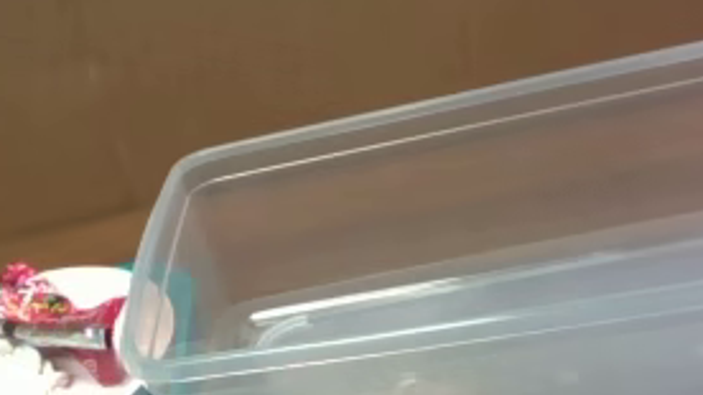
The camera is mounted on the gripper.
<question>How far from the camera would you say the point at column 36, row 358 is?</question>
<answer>about 17 in</answer>
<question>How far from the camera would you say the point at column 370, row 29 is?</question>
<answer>about 23 in</answer>
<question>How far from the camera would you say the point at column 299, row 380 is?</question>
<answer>about 10 in</answer>
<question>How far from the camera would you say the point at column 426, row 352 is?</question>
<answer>about 10 in</answer>
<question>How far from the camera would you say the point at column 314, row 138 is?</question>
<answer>about 16 in</answer>
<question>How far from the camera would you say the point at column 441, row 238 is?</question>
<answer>about 18 in</answer>
